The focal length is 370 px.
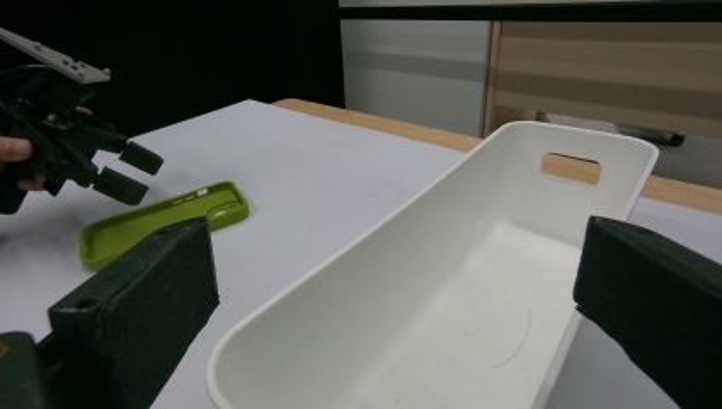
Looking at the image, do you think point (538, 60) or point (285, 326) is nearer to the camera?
point (285, 326)

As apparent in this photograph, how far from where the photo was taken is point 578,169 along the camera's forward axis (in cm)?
44.3

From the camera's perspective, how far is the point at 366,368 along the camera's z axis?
21.3cm

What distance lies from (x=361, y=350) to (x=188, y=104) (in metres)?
1.276

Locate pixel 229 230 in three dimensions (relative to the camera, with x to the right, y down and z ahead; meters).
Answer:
(-0.127, 0.026, 0.360)

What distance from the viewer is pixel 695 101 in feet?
3.622

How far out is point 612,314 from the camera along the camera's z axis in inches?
3.32

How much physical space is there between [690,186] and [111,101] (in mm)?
1310

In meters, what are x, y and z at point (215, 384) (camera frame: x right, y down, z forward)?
(-0.047, 0.059, 0.120)

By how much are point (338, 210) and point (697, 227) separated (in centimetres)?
31.2

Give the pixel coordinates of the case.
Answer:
(160, 224)

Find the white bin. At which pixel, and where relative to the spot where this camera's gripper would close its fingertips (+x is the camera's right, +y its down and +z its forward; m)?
(409, 222), offset (0.018, 0.004, 0.093)

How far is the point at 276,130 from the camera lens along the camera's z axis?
588 millimetres

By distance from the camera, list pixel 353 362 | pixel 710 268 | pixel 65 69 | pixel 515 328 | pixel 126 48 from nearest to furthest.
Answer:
pixel 710 268 → pixel 353 362 → pixel 515 328 → pixel 65 69 → pixel 126 48

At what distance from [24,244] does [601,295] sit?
0.479m

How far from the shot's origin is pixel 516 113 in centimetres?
173.2

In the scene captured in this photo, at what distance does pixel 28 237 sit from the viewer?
374mm

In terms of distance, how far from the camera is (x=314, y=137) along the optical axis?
55.2cm

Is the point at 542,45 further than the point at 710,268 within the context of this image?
Yes
